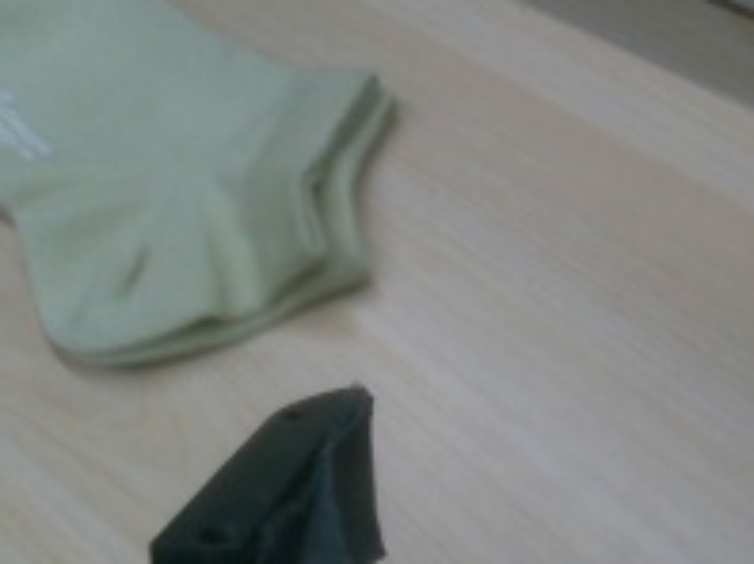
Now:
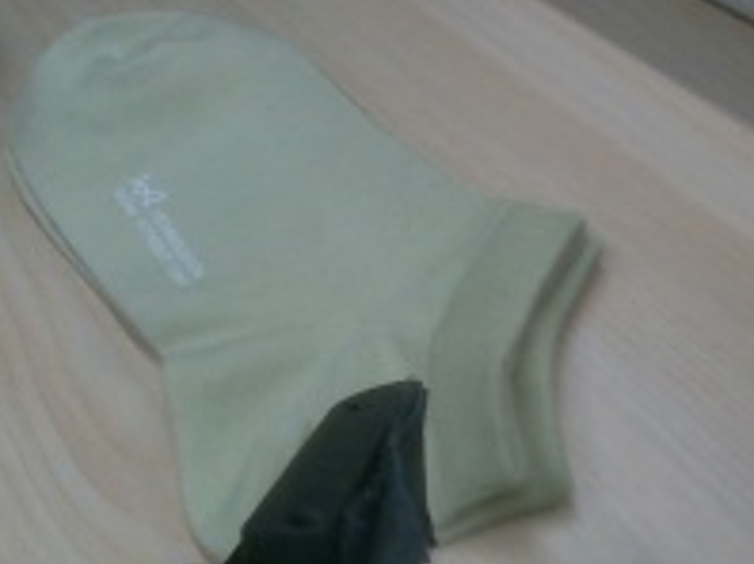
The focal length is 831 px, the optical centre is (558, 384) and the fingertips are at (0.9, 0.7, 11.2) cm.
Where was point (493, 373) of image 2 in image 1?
[295, 181]
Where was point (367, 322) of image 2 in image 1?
[194, 168]
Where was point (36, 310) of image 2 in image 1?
out of view
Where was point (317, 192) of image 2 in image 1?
[149, 80]
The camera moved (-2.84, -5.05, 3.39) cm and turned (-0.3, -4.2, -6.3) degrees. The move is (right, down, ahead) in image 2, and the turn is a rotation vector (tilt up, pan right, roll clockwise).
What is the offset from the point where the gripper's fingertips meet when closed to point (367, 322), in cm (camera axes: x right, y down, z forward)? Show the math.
Same point in image 1: (194, 168)
Lens distortion: small
With the camera's turn undone = (194, 168) rotated by (0.3, 4.2, 6.3) degrees = (289, 135)
Shift in y = 135 − 322 = -187 px
Pixels from centre = 135 − 384 = -249 px
Depth = (focal length × move down − pixels from centre × move ahead) ÷ shift = (831 × (-5.05) − (-249) × 3.39) ÷ (-187) = (-4196.55 − (-844.11)) ÷ (-187) = -3352.44 ÷ (-187) = 17.9 cm
Right of the camera = (x − centre x) × depth ÷ focal length = (367 − 558) × 17.9 ÷ 831 = -4.1 cm
Down from the camera = (y − centre y) × depth ÷ focal length = (322 − 384) × 17.9 ÷ 831 = -1.3 cm
From the fingertips = (right, down, depth) − fingertips = (-4.1, -1.3, 17.9) − (0.9, 0.7, 11.2) = (-5.0, -2.0, 6.7) cm
Would the fingertips close on that exact spot? no
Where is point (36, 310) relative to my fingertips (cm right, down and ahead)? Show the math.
Same point in image 1: out of view, so can't triangulate
Depth by eye ≈ 19.2 cm
Right of the camera = (x − centre x) × depth ÷ focal length = (36 − 558) × 19.2 ÷ 831 = -12.1 cm
Down from the camera = (y − centre y) × depth ÷ focal length = (310 − 384) × 19.2 ÷ 831 = -1.7 cm
From the fingertips = (right, down, depth) − fingertips = (-12.1, -1.7, 19.2) − (0.9, 0.7, 11.2) = (-13.0, -2.4, 8.0) cm
Would the fingertips close on that exact spot? no
